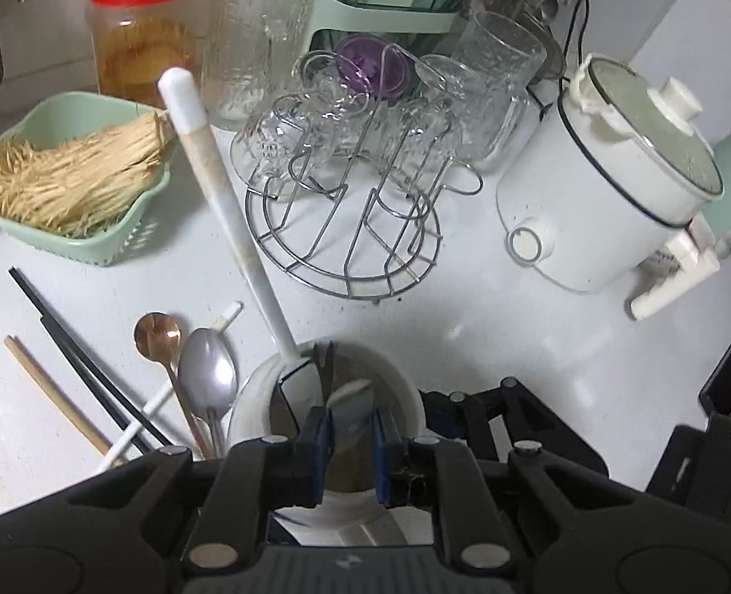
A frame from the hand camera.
Which is nearer to the camera, would you say: the spot at (528, 66) or the spot at (13, 416)?
=> The spot at (13, 416)
Is the spot at (388, 290) more remote from the camera than the spot at (283, 475)? Return a boolean.
=> True
What's the distance from my viewpoint to the spot at (65, 127)?
=> 30.3 cm
Of the spot at (725, 188) and the spot at (94, 114), which lies nearer to the camera?
=> The spot at (94, 114)
How far off is the spot at (13, 416) from the spot at (528, 66)?
=> 48.7 cm
